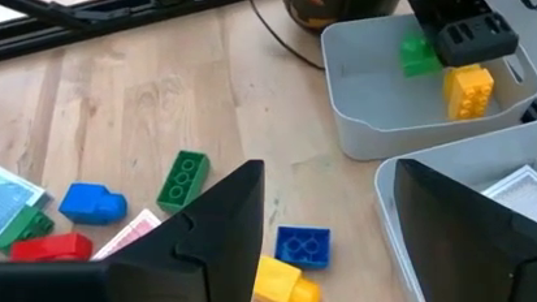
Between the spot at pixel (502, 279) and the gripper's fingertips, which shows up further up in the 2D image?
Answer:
The gripper's fingertips
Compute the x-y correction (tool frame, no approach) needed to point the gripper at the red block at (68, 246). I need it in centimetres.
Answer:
21.6 cm left, 20.5 cm down
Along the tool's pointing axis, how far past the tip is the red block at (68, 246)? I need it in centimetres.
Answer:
22.1 cm
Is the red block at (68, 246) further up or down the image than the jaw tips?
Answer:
Down
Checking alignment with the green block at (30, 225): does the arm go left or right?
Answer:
Left
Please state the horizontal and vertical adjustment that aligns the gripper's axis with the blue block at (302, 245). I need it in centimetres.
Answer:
0.2 cm right, 19.5 cm down
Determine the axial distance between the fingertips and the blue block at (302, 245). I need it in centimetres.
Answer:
21.3 cm
